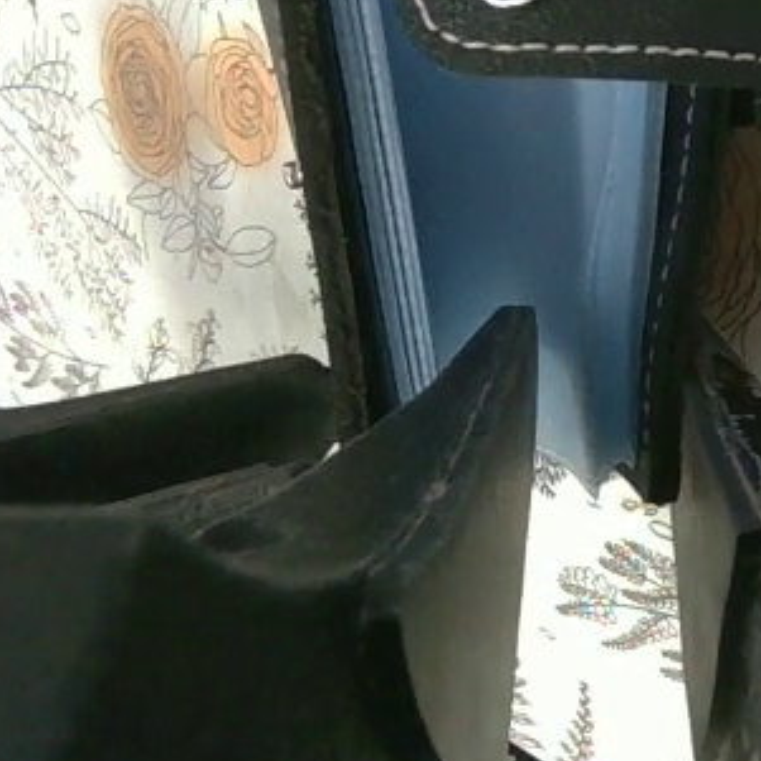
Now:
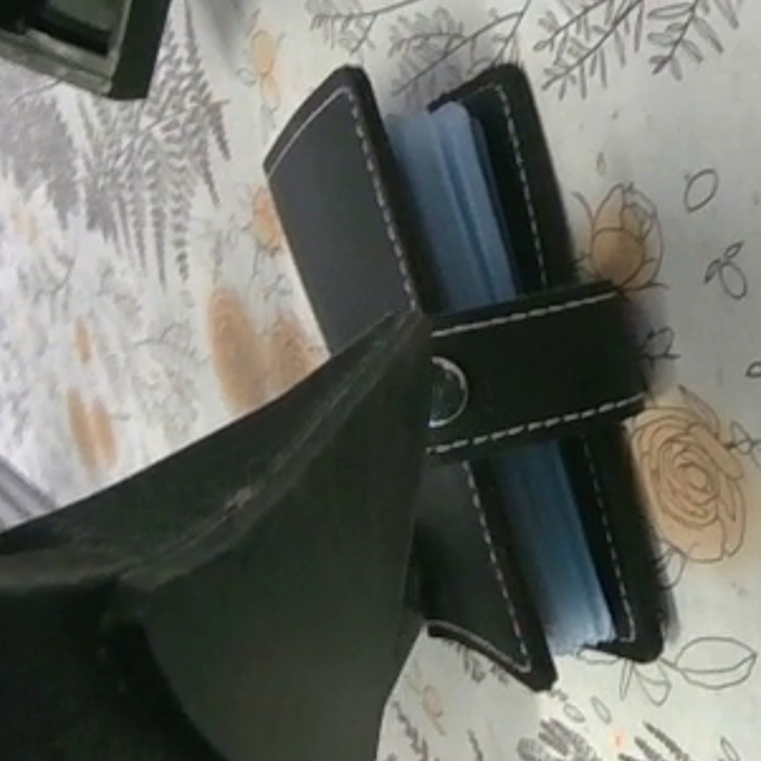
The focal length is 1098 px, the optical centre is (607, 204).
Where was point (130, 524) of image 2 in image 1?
on the gripper
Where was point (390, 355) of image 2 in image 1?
on the gripper
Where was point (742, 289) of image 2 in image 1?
out of view
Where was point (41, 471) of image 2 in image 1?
out of view
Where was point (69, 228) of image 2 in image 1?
out of view
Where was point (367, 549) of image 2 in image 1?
on the gripper
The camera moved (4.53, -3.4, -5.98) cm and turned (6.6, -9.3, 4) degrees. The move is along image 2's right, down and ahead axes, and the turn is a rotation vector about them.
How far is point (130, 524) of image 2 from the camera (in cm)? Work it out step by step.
Same point in image 1: it moves with the camera, so can't triangulate
Depth ≈ 7.6 cm
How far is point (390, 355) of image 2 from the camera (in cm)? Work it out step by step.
Same point in image 1: it moves with the camera, so can't triangulate
Depth ≈ 12.3 cm
